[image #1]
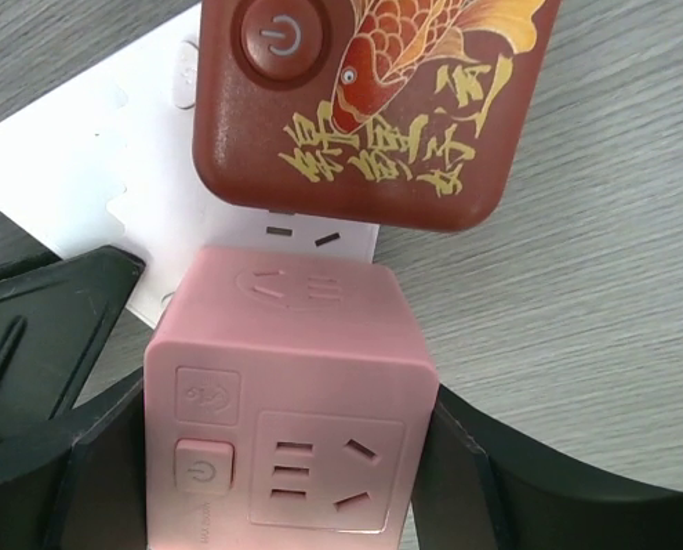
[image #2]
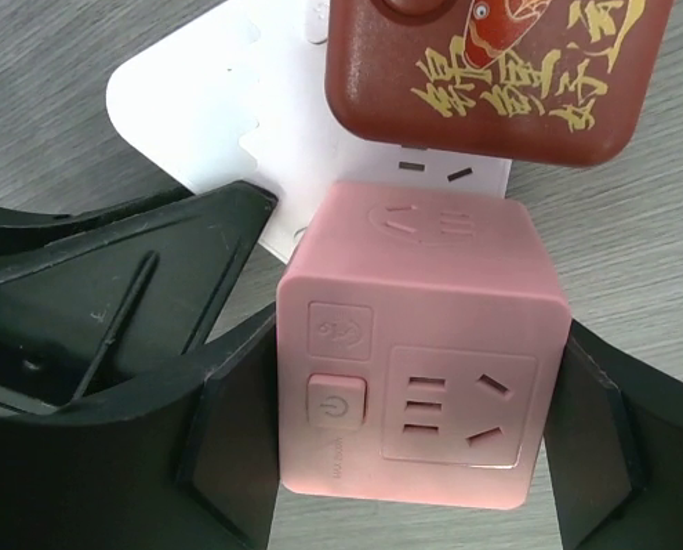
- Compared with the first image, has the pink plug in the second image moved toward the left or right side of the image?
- right
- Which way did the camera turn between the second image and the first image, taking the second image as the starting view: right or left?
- right
